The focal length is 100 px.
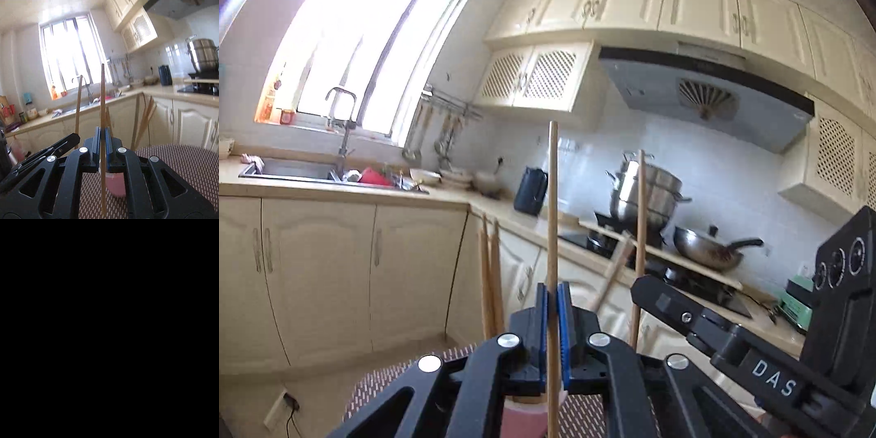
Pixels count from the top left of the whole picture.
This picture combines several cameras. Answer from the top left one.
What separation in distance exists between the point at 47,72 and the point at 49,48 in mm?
428

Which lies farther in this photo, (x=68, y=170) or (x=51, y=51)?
(x=51, y=51)

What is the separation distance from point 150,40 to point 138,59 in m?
0.628

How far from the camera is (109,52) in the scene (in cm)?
143.1

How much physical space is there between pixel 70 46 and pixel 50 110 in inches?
41.05

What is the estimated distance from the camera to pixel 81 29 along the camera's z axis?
4.372 feet

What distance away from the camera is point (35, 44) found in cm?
106.6

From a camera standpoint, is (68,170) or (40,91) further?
(40,91)

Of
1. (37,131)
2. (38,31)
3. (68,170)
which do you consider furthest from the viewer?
(38,31)

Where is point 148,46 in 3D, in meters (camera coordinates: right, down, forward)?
(0.561, -0.852, 1.179)

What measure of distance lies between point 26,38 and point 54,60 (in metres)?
0.703

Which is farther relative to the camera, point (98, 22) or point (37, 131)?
point (98, 22)

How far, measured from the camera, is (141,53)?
1.500m

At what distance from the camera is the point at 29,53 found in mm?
1060

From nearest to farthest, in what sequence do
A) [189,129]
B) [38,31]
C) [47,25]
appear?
[189,129] → [38,31] → [47,25]

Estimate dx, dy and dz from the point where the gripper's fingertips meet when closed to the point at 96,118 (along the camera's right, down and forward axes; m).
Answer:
(-0.109, 0.051, 0.835)

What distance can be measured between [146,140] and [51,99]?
139.0 centimetres

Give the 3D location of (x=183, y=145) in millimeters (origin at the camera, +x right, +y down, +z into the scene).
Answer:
(284, 140, 308)

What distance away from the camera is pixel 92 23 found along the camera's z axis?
129.4 cm

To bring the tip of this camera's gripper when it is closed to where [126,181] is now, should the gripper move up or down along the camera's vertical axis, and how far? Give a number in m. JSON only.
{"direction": "down", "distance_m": 0.017}

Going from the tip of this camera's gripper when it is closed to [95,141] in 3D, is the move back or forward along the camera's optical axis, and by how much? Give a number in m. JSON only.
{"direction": "back", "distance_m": 0.035}

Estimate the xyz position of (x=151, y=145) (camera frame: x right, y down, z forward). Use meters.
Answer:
(0.547, 0.469, 1.223)

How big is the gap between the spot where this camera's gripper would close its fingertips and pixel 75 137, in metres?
0.047

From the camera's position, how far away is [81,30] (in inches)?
52.78

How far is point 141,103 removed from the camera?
1072 mm

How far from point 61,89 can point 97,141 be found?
1548 mm

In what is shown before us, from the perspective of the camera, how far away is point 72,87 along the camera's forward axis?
1.481m
